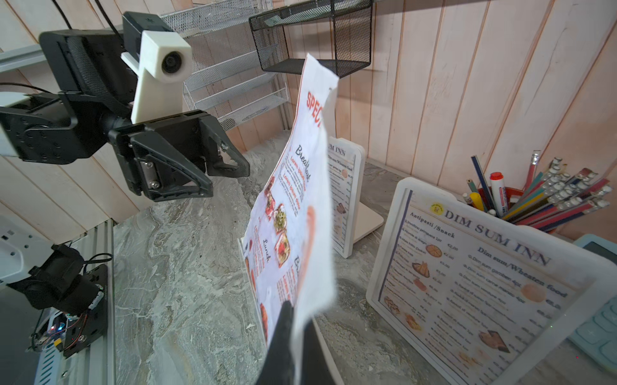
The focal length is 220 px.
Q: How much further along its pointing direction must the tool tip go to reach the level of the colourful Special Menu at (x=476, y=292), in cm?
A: about 10.1 centimeters
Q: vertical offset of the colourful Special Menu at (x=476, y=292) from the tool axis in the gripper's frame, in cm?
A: 10.9 centimeters down
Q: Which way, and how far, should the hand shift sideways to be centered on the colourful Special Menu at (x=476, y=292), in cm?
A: 19.5 centimeters to the right
